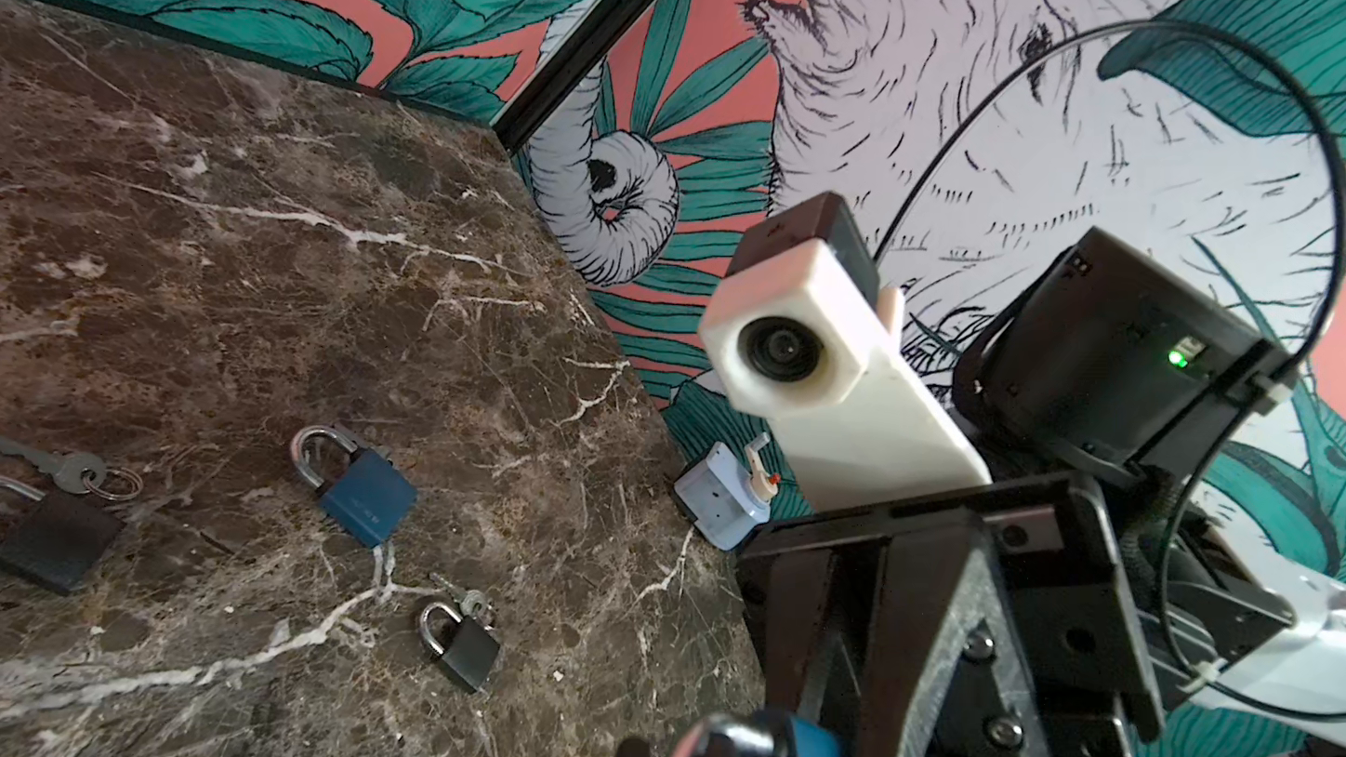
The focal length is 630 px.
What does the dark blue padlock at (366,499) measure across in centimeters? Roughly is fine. 4
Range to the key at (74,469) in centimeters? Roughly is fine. 26
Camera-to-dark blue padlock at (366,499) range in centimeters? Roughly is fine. 35
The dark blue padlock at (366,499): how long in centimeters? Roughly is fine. 7
